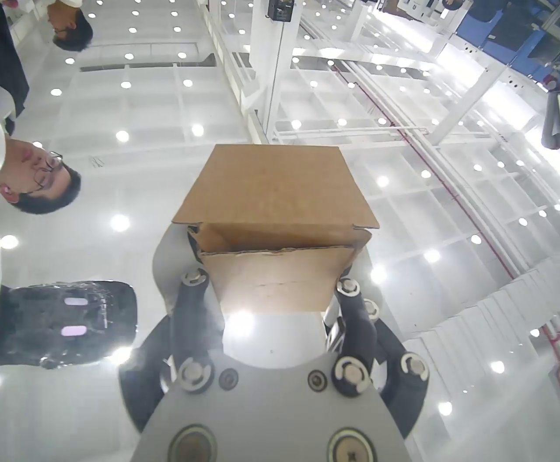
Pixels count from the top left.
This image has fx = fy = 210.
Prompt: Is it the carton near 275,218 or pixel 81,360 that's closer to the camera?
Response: The carton near 275,218.

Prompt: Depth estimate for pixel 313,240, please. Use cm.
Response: About 9 cm.

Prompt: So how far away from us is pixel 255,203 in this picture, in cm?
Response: About 9 cm.

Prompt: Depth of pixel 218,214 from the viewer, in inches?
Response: About 3 in.

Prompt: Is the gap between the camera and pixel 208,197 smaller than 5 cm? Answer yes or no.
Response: No.

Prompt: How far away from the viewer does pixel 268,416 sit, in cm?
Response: About 5 cm.

